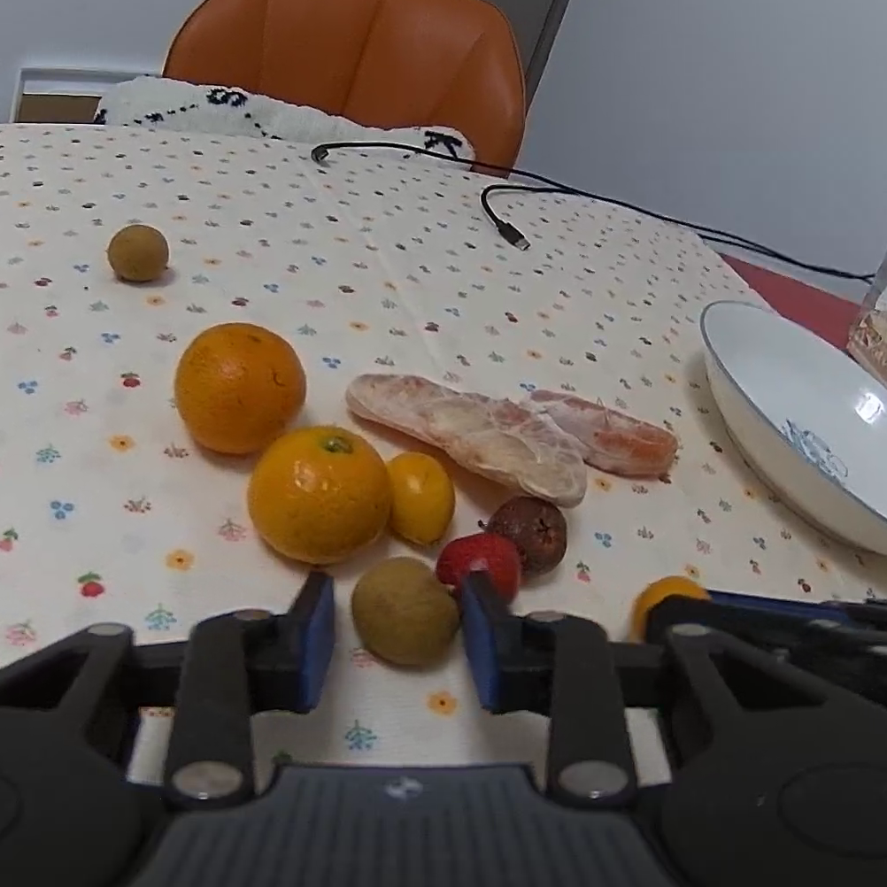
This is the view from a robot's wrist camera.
If the right half of the photo were blacked out, could you still see the part of the white bowl @ (814, 425)?
no
With x growing to the right, is centre_x minus the white bowl @ (814, 425)'s x greater than zero?
no
